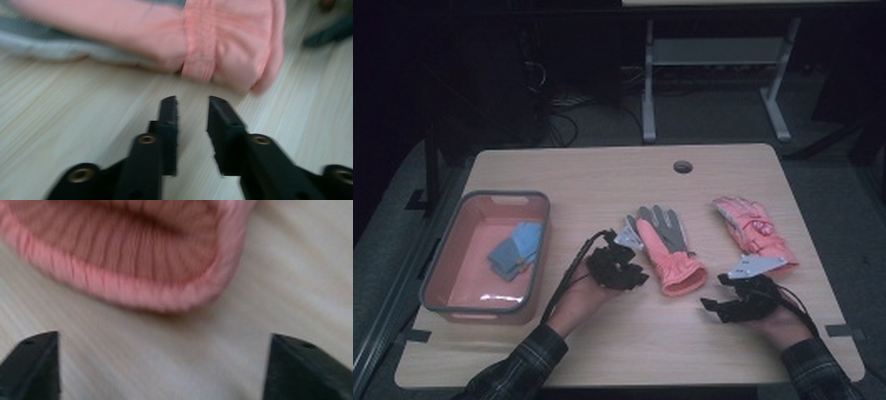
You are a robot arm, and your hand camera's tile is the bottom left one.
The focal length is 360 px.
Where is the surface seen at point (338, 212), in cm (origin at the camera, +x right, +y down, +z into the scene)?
(6.9, -3.7, 16.8)

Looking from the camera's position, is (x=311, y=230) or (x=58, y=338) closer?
(x=58, y=338)

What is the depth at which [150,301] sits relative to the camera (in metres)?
0.12

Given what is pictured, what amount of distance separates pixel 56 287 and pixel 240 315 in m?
0.07

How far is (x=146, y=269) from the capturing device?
0.12 metres

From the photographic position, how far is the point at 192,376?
11.9cm

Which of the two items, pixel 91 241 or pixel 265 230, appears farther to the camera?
pixel 265 230

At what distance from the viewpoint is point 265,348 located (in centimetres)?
12.8

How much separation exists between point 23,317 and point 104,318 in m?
0.03

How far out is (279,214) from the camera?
16.5cm

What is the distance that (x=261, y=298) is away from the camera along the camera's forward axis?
0.14 m

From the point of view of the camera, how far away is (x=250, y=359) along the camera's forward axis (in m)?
0.12

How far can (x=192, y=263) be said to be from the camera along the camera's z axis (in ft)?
0.39

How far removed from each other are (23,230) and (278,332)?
0.330 ft

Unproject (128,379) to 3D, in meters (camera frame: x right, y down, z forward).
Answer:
(-0.016, 0.027, 0.116)

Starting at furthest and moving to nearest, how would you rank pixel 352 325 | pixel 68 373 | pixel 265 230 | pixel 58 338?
1. pixel 265 230
2. pixel 352 325
3. pixel 68 373
4. pixel 58 338

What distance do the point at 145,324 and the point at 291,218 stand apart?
0.267 ft

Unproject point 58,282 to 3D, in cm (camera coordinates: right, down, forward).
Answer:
(-4.6, -0.7, 13.5)

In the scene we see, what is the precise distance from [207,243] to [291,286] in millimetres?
48

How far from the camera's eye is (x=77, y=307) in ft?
0.43

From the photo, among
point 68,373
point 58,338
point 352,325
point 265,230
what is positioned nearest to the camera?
point 58,338

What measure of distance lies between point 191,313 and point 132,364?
3.0 cm

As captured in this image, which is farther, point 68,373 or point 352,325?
point 352,325
